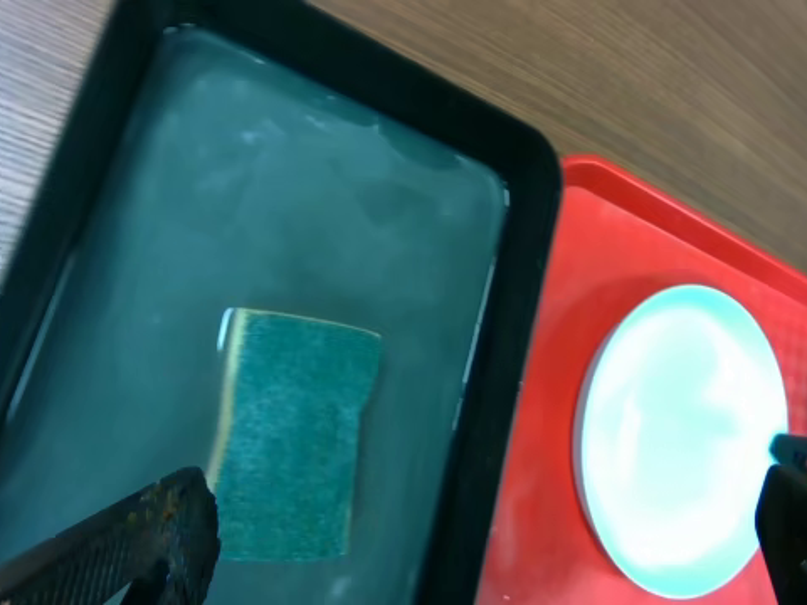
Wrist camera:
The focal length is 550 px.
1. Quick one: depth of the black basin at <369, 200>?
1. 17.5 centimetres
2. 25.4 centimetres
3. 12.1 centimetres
2.
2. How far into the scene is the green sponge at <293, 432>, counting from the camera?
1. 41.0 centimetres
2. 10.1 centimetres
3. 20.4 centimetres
3.
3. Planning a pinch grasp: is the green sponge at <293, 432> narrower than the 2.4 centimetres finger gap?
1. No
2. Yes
1.
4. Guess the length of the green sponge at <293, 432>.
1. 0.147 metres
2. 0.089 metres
2.
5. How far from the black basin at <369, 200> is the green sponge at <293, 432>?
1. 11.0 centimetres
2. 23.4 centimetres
1.
